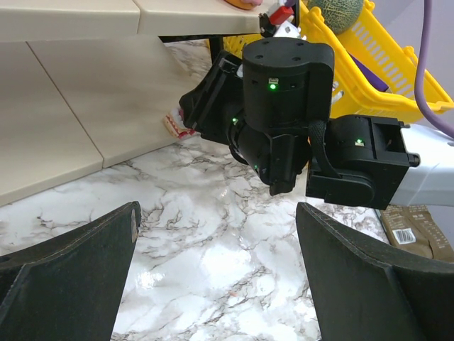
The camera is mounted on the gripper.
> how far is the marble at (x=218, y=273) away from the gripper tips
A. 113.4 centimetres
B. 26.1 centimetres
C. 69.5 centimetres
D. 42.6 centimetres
B
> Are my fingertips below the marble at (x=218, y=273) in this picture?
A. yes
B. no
B
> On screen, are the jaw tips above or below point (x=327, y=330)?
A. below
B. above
B
